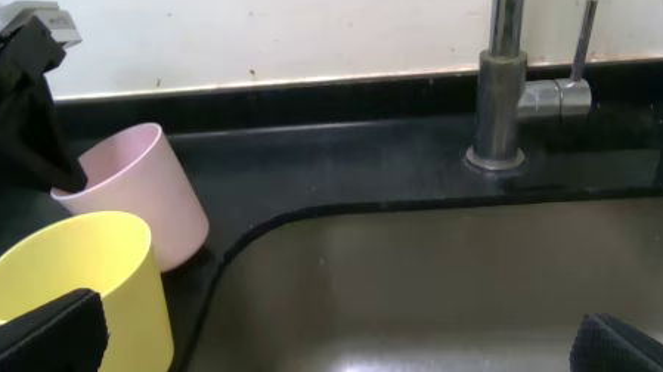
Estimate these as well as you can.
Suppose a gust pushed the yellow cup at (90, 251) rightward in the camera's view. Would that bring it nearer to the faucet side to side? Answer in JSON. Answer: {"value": "yes"}
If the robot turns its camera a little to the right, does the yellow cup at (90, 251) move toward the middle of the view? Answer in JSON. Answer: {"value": "no"}
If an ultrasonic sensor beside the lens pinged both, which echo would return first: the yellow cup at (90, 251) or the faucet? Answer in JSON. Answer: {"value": "the yellow cup"}
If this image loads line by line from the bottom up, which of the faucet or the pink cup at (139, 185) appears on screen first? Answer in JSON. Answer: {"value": "the pink cup"}
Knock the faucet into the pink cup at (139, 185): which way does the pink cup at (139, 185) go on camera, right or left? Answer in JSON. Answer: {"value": "left"}
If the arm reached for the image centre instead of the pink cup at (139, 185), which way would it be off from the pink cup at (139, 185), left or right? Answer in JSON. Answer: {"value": "right"}
